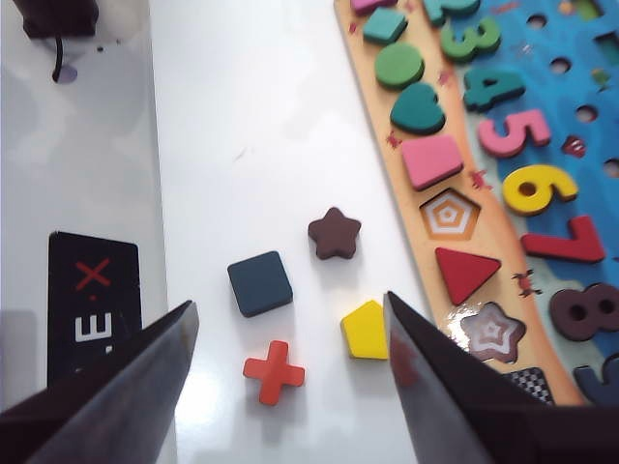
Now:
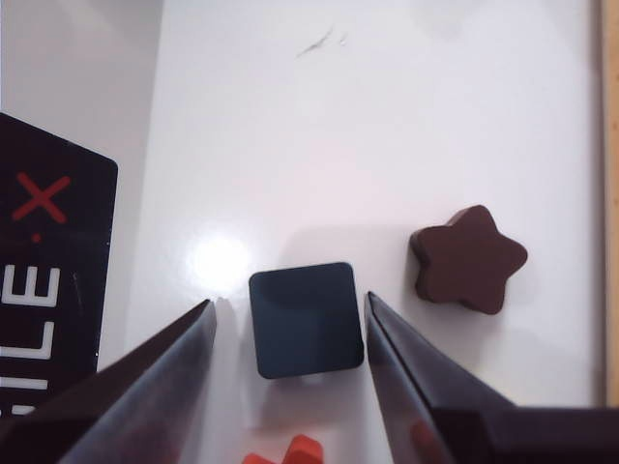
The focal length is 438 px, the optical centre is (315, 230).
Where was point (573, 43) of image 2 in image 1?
[360, 130]
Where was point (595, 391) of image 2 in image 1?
[413, 283]
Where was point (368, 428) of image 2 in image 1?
[307, 331]
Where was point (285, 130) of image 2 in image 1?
[233, 194]
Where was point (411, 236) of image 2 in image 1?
[307, 229]
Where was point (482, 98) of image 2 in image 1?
[325, 161]
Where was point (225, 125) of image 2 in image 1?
[202, 198]
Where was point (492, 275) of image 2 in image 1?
[346, 236]
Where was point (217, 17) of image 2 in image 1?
[188, 150]
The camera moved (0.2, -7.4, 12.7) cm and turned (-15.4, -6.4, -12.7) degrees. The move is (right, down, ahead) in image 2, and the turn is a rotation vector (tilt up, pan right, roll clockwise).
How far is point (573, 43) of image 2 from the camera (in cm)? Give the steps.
Same point in image 1: (360, 130)
Lens distortion: small
With the camera's turn undone = (360, 130) rotated by (15.4, 6.4, 12.7) degrees = (455, 12)
Disparity in x = 455 − 573 = -118 px
Pixels from centre = 455 − 315 = 140 px
Depth = (focal length × move right − pixels from centre × move ahead) ÷ disparity = (438 × 0.2 − 140 × 12.7) ÷ (-118) = (87.6 − 1778) ÷ (-118) = -1690.4 ÷ (-118) = 14.3 cm
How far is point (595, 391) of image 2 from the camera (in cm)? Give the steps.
Same point in image 1: (413, 283)
Lens distortion: small
With the camera's turn undone = (413, 283) rotated by (15.4, 6.4, 12.7) degrees = (464, 192)
Disparity in y = 192 − 391 = -199 px
Pixels from centre = 192 − 230 = -38 px
Depth = (focal length × move down − pixels from centre × move ahead) ÷ disparity = (438 × (-7.4) − (-38) × 12.7) ÷ (-199) = (-3241.2 − (-482.6)) ÷ (-199) = -2758.6 ÷ (-199) = 13.9 cm
